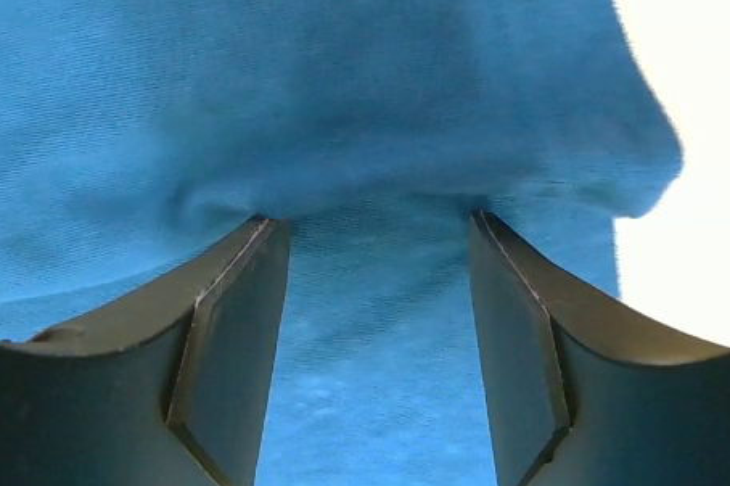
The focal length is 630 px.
Q: Tell me the sideways distance I'd have to cover to line up with the blue cloth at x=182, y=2.
A) left 41 mm B) right 41 mm
A: A
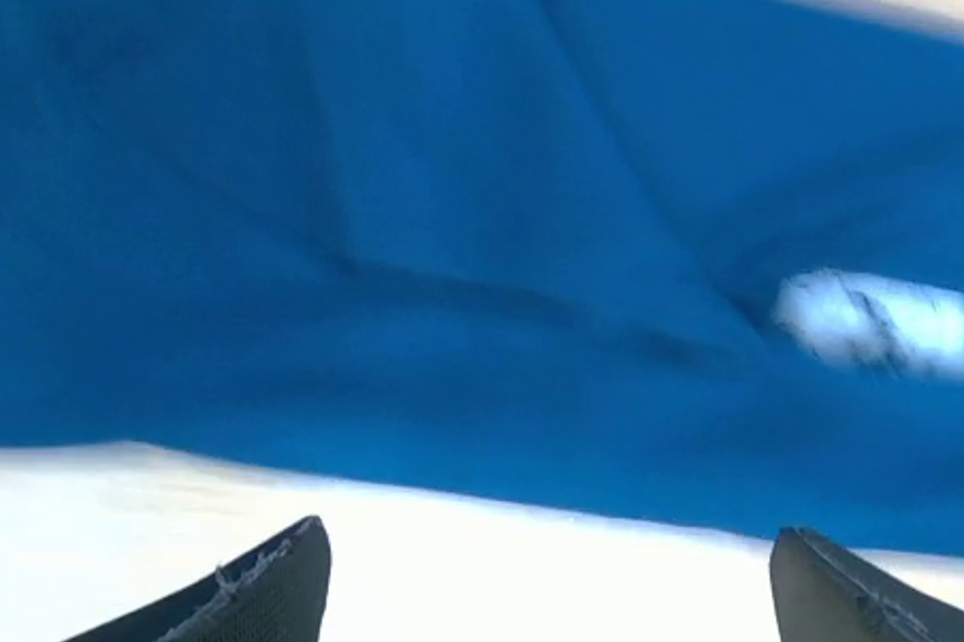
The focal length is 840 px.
Q: Tell me the sideways distance I'd have to cover to line up with the blue cloth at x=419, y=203.
A) right 45 mm B) left 45 mm
A: B
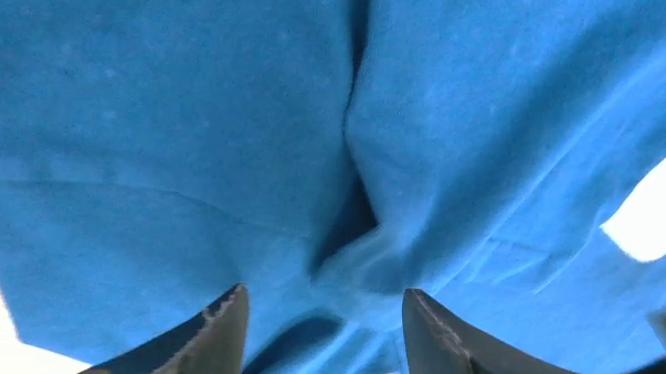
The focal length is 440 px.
Q: Tell me the sideways distance I'd have to cover to line up with the blue cloth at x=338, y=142.
A: Right 4 mm.
